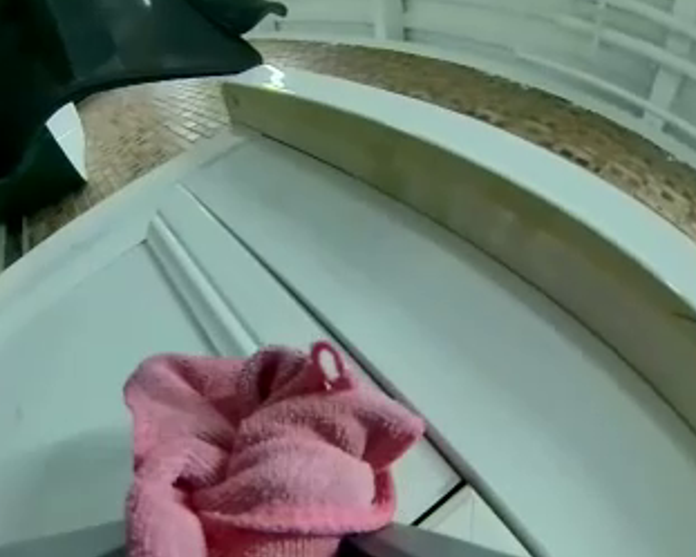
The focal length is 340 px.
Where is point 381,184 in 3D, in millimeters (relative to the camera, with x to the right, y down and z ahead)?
(22, -60, 222)

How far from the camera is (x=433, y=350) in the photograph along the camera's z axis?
148 millimetres

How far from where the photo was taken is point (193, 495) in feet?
0.22

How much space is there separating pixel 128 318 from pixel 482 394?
0.19 metres

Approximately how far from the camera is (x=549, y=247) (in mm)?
153

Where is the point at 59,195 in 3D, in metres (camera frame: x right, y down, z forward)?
(-1.366, -0.477, 1.279)

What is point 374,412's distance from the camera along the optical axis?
93mm

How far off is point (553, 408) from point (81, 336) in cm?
25.4

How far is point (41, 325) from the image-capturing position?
172mm

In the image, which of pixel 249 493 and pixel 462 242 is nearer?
pixel 249 493

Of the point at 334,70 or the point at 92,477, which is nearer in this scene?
the point at 92,477

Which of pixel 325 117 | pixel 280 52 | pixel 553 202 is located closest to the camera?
pixel 553 202

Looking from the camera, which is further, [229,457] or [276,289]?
[276,289]

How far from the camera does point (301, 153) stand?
27.0 centimetres

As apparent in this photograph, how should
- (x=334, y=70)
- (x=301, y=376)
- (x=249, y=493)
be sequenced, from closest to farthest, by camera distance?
(x=249, y=493)
(x=301, y=376)
(x=334, y=70)

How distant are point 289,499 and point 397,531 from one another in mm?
36

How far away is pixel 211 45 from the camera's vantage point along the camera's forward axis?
62.3cm

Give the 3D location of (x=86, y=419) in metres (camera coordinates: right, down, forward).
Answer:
(-0.134, 0.070, 0.129)

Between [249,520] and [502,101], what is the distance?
5.909 feet

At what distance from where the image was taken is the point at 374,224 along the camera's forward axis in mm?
204

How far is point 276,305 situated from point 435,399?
0.291 ft

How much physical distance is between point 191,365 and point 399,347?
0.09m

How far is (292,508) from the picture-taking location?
0.206 ft
